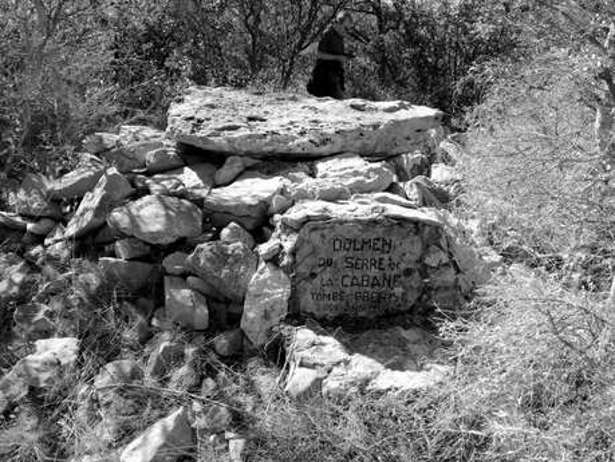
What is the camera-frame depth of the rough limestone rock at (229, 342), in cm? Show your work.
Edges: (211, 342), (242, 342)
Actual size across the view ~ 14.9 cm
Size in the image = 242 - 211 = 31 px
Focal length ~ 730 px
Depth = focal length * actual size / size in the image = 730 * 14.9 / 31 = 350.9 cm
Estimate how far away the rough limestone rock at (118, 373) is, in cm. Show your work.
Edges: (93, 381), (141, 370)
Actual size across the view ~ 22.3 cm
Size in the image = sqrt((141 - 93)**2 + (381 - 370)**2) = 49 px
Depth = focal length * actual size / size in the image = 730 * 22.3 / 49 = 332.2 cm
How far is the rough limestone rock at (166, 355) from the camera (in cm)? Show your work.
Edges: (173, 333), (156, 378)
Actual size across the view ~ 22.6 cm
Size in the image = sqrt((173 - 156)**2 + (378 - 333)**2) = 48 px
Depth = focal length * actual size / size in the image = 730 * 22.6 / 48 = 343.7 cm
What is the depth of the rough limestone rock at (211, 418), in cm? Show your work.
Edges: (192, 416), (232, 416)
Actual size across the view ~ 17.2 cm
Size in the image = 232 - 192 = 40 px
Depth = focal length * actual size / size in the image = 730 * 17.2 / 40 = 313.9 cm
